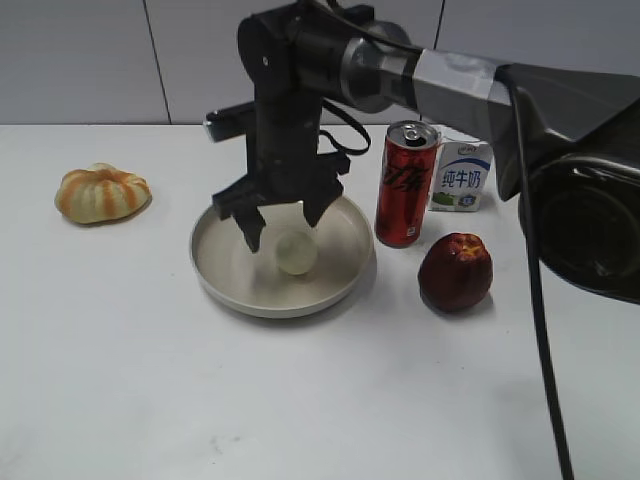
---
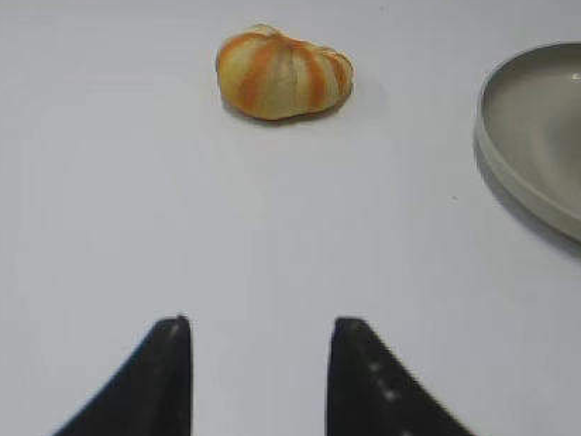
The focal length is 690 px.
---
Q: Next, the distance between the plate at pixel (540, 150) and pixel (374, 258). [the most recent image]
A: 14.6 centimeters
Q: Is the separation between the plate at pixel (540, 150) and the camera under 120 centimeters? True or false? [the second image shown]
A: true
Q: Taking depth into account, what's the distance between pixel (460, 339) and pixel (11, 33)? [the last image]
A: 43.8 centimeters
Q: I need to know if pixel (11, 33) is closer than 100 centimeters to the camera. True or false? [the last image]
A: true
